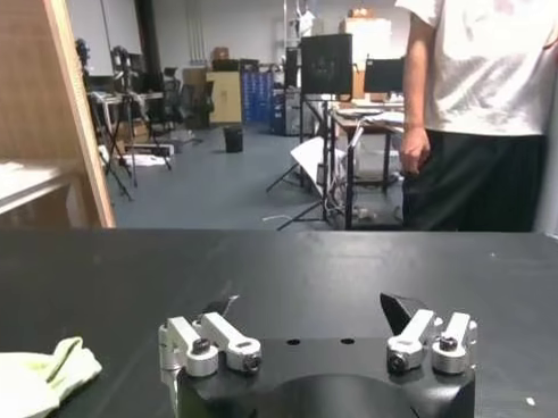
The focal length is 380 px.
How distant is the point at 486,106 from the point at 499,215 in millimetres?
316

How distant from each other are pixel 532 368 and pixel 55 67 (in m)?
1.643

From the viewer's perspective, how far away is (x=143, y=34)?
6899 millimetres

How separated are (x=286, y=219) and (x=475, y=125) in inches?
76.15

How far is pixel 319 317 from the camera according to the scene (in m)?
0.415

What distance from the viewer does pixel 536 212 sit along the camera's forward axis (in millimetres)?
1049

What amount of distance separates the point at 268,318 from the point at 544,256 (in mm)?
418

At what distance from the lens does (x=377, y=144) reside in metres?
4.450

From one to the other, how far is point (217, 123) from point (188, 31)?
5.558ft

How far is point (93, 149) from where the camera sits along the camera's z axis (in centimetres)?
121.6

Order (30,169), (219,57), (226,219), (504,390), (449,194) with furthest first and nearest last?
(219,57) > (226,219) > (30,169) > (449,194) > (504,390)

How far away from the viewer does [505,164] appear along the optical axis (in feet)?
3.329

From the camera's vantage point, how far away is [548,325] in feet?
1.255

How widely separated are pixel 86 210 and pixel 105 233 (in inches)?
29.33

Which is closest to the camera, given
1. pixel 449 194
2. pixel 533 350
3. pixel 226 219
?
pixel 533 350

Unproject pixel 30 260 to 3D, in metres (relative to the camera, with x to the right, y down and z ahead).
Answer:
(-0.373, 0.078, 0.571)

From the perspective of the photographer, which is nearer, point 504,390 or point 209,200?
point 504,390

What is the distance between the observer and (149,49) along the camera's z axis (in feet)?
22.982

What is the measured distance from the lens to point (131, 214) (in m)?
3.120

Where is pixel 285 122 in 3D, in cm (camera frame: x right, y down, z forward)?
(12.4, -151.4, 657.0)

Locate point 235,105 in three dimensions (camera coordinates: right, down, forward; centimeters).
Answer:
(-82.6, -199.8, 728.2)

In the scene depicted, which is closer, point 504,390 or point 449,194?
point 504,390

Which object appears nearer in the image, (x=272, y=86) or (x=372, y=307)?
(x=372, y=307)
